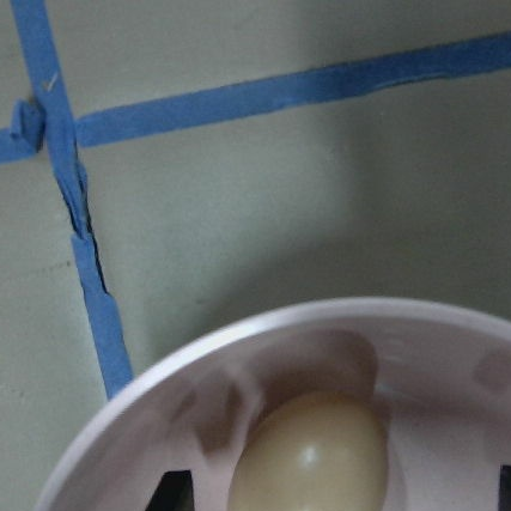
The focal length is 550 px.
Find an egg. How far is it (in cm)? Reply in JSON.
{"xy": [309, 487], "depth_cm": 14.3}
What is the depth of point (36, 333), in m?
0.178
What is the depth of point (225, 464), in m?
0.170
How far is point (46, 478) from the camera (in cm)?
18.7
